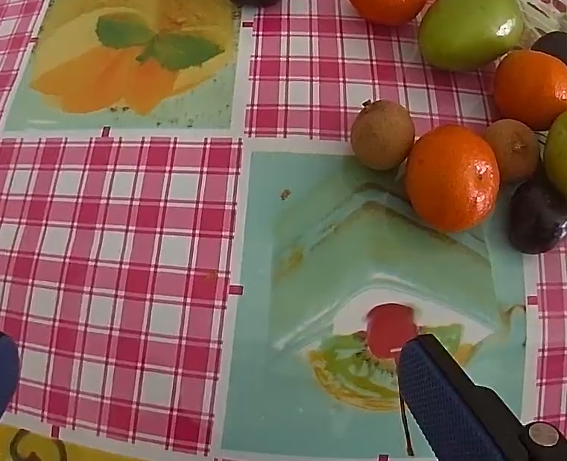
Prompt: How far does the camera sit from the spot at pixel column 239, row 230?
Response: The spot at pixel column 239, row 230 sits about 17.6 cm away.

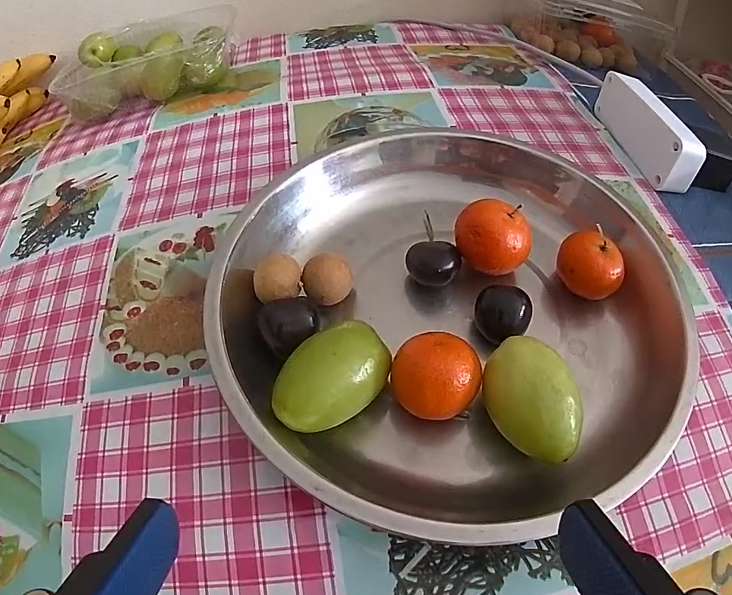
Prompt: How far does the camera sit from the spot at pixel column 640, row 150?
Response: The spot at pixel column 640, row 150 sits about 31.3 cm away.

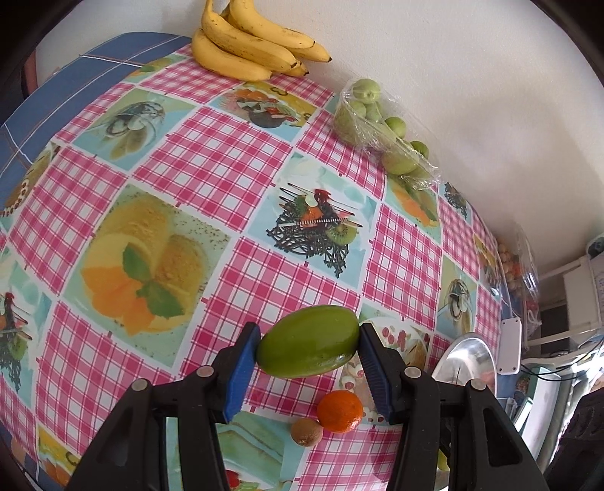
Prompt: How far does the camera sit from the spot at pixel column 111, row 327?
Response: The spot at pixel column 111, row 327 sits about 12.4 cm away.

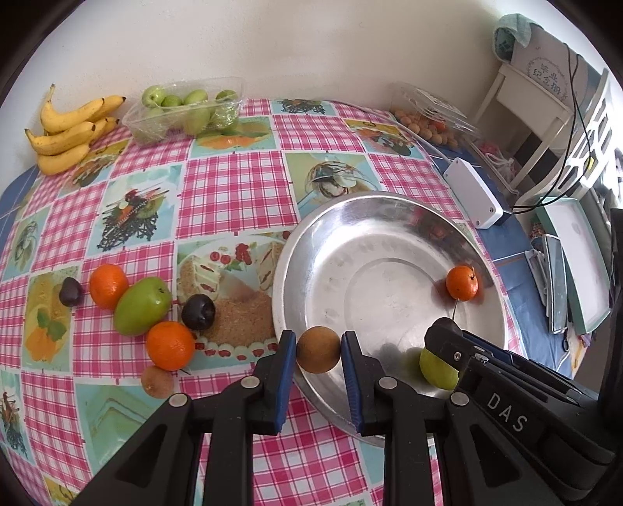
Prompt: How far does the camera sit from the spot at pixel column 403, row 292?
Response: The spot at pixel column 403, row 292 sits about 22.2 cm away.

